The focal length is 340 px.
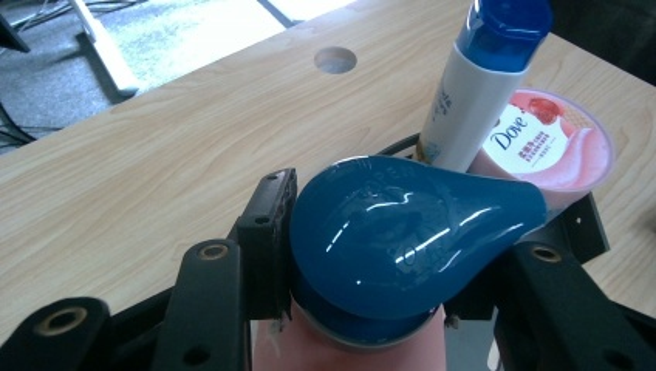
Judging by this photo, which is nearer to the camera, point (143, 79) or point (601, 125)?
point (601, 125)

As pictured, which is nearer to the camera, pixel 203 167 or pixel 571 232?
pixel 571 232

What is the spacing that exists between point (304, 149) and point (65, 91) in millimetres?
1377

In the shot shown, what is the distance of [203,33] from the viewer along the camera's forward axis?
142.9 cm

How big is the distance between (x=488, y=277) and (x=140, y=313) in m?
0.077

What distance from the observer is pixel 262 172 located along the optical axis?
0.304 m

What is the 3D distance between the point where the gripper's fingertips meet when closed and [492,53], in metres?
0.101

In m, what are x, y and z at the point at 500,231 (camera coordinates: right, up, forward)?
(0.037, -0.010, 0.073)

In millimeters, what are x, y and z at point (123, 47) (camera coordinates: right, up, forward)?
(-849, 575, 1377)

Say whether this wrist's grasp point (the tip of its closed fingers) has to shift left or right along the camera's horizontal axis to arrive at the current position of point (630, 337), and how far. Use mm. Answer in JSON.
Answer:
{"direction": "right", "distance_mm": 36}

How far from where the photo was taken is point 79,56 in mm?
1362

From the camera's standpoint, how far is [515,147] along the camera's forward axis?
22.9 centimetres

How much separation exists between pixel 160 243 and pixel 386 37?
1.120ft

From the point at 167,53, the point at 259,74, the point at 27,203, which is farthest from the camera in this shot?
the point at 167,53

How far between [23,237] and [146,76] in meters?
1.195

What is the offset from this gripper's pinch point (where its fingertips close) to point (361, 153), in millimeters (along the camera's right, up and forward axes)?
(21, 38, 203)

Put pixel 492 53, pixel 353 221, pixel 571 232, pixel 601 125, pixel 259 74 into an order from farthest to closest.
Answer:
pixel 259 74 → pixel 571 232 → pixel 601 125 → pixel 492 53 → pixel 353 221

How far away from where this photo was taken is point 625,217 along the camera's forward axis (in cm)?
28.2

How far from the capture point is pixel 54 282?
0.249m

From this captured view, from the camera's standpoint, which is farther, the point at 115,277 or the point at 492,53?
the point at 115,277

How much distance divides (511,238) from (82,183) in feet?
1.125

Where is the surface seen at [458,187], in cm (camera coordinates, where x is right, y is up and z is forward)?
(3.0, 0.0, 7.7)

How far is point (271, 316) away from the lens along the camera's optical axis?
0.259 feet

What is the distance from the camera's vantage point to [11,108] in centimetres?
120.5

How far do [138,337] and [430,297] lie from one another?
59 mm

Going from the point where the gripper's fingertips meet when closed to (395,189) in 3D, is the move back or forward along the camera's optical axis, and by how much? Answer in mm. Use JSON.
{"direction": "back", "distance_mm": 36}

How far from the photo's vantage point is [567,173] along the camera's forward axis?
0.715ft
